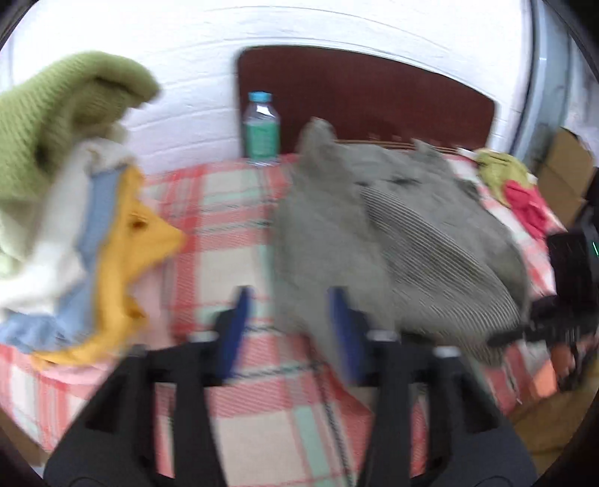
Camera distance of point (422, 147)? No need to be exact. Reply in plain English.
It's about 15 inches away.
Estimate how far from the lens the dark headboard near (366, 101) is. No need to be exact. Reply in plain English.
17 inches from the camera.
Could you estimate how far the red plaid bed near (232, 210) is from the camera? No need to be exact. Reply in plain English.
Close to 13 inches.
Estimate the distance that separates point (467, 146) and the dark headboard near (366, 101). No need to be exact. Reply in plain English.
Straight line: 17 inches.
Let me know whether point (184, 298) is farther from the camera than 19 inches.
No
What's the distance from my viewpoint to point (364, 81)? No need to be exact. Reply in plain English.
Close to 15 inches.
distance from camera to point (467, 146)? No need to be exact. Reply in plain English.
Somewhere near 22 inches.
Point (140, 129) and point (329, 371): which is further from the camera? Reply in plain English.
Farther: point (140, 129)
